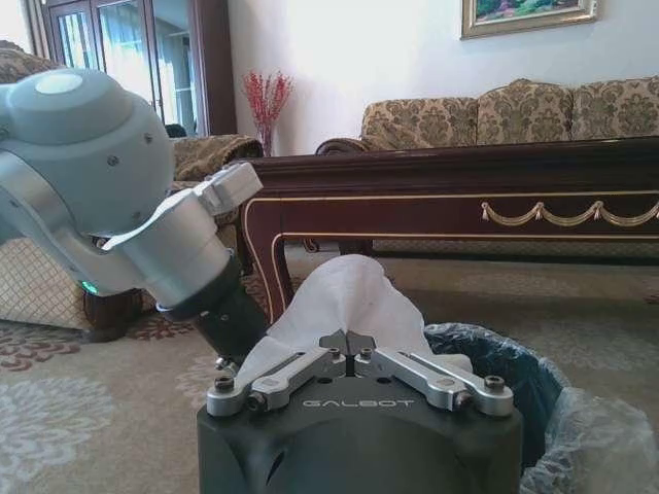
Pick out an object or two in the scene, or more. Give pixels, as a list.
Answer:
- white paper (344, 297)

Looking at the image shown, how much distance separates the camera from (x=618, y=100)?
7.341 feet

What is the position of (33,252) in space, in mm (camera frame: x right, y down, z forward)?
(-819, 9, 1125)

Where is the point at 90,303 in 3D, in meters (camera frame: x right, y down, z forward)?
(-0.657, 0.150, 1.123)

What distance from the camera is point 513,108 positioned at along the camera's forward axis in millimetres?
2433

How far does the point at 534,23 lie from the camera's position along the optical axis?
8.405 ft

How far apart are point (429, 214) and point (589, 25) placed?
8.072 ft

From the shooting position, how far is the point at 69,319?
1.133m

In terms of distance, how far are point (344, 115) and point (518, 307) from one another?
2167mm

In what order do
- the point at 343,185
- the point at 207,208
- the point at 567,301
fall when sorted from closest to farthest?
the point at 207,208, the point at 343,185, the point at 567,301

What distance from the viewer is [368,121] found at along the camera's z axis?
273.8cm

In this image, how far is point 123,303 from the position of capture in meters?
1.212

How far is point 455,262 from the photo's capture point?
203.3cm

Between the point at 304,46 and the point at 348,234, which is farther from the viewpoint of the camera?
the point at 304,46

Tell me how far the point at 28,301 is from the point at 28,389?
1.188ft

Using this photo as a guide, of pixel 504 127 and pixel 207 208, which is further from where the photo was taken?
pixel 504 127

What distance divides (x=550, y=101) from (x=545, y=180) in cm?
191.5

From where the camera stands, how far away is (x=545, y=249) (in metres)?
1.930
